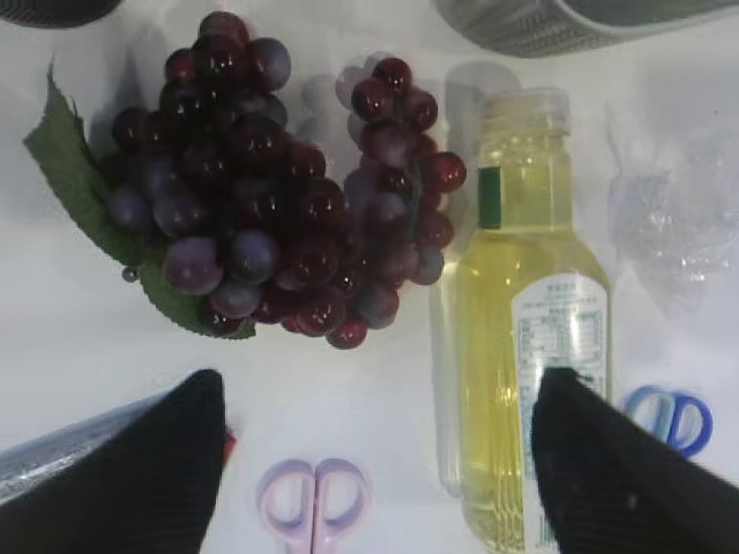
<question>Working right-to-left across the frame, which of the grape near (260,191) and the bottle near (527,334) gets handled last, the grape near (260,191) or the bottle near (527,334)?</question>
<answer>the grape</answer>
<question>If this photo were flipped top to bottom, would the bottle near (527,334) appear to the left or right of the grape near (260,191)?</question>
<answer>right</answer>
